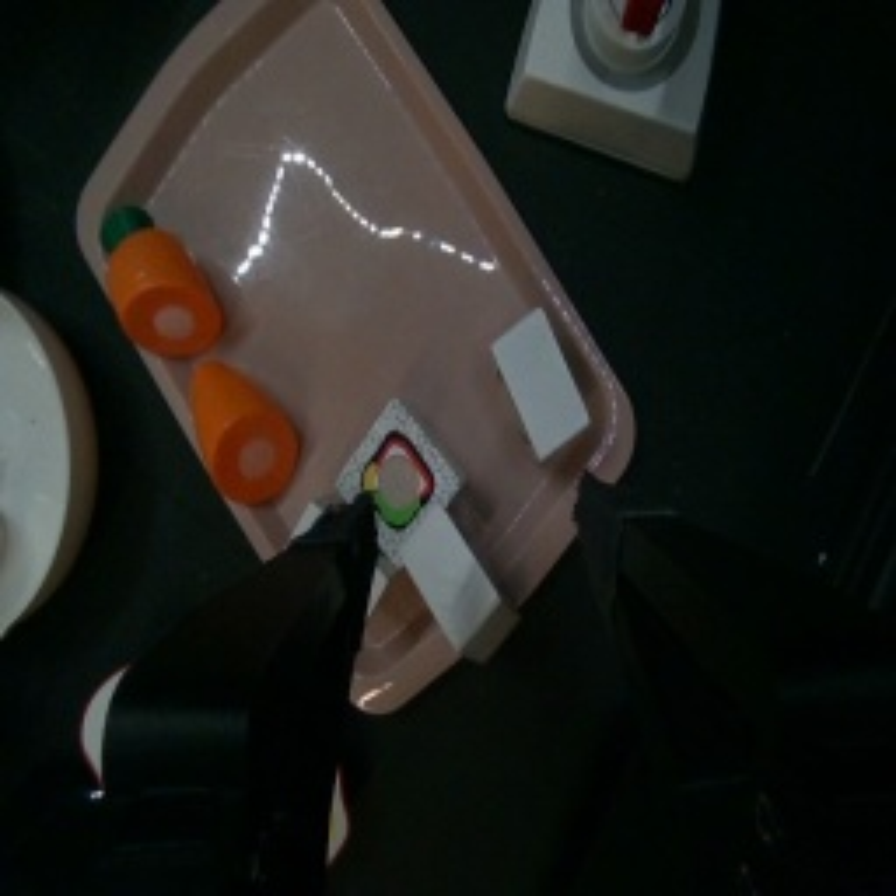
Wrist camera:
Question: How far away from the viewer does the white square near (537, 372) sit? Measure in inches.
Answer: Approximately 7.7 inches.

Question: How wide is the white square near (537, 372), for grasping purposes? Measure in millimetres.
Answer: I'd say 20 millimetres.

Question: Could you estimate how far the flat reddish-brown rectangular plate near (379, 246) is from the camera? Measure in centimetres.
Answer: Roughly 23.8 centimetres from the viewpoint.

